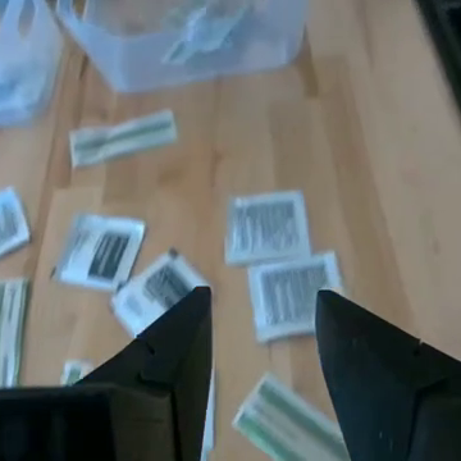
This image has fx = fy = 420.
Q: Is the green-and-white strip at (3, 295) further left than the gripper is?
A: Yes
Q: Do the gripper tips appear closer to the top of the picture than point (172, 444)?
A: Yes
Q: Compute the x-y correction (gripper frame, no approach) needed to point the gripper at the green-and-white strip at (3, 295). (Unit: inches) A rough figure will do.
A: Left: 7 in, down: 3 in
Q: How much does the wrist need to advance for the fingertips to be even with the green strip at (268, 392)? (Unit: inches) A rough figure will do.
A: Approximately 4 in
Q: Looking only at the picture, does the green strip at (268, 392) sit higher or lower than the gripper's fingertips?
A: Lower
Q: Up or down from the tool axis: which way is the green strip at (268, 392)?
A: Down
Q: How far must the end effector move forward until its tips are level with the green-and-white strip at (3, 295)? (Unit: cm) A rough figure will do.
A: Approximately 16 cm
